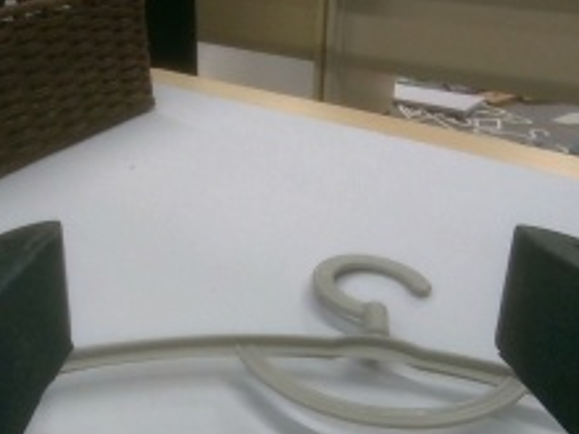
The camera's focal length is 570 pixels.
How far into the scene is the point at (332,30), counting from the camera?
The depth is 190.4 centimetres.
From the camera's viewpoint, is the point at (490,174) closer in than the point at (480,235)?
No
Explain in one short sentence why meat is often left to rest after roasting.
Resting helps the meat keep more of its juices when it is cut.
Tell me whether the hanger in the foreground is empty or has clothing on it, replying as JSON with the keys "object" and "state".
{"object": "hanger", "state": "empty"}
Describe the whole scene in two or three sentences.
A pale grey clothes hanger is in front of the camera, between two dark gripper jaws, over a white surface with a light wood-coloured edge. A brown woven container stands at the upper left. Beyond the edge, there is a blurry background with a jumble of white items at the upper right.
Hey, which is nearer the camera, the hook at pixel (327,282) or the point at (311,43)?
The nearer one is the hook at pixel (327,282).
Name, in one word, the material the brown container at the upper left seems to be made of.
Wicker
